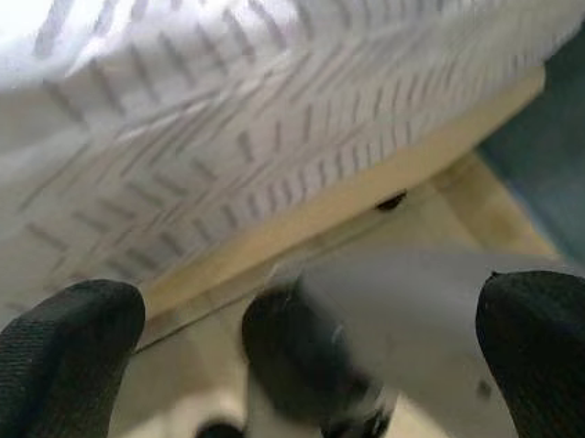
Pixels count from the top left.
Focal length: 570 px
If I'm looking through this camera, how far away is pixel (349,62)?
26.6 centimeters.
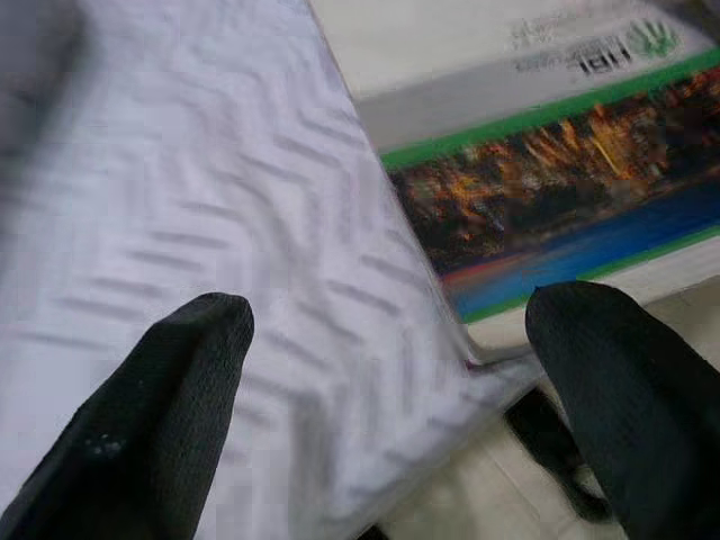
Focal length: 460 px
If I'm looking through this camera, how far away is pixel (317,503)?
17.5 centimeters.
